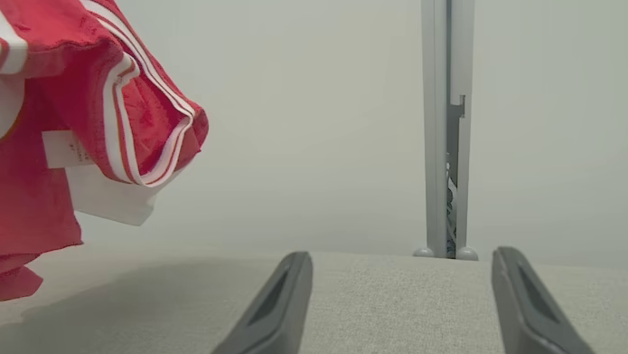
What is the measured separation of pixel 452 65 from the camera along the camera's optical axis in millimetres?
653

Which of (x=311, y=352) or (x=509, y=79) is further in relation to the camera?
(x=509, y=79)

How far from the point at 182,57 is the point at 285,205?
0.999ft

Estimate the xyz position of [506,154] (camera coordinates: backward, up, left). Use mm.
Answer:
(-658, 36, -299)

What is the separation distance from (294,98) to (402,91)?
0.596 feet

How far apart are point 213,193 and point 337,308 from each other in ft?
1.779

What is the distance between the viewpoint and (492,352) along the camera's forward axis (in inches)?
11.63

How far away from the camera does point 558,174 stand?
0.635 meters

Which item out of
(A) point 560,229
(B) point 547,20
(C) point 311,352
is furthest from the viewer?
(A) point 560,229

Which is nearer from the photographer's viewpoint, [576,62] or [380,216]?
[576,62]

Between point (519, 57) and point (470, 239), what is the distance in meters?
0.306

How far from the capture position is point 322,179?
30.87 inches

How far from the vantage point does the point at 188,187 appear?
2.921ft

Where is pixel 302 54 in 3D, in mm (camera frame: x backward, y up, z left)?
(-727, 193, 16)

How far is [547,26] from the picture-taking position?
582mm

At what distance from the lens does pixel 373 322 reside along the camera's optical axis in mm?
350

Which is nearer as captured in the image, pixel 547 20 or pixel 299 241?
pixel 547 20

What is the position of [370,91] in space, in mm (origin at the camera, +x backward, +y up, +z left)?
(-705, 134, -89)

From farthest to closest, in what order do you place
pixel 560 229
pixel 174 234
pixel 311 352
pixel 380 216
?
1. pixel 174 234
2. pixel 380 216
3. pixel 560 229
4. pixel 311 352

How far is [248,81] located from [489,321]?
574 mm

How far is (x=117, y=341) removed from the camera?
372mm

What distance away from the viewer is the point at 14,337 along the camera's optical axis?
0.400 m

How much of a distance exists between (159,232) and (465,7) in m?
0.709
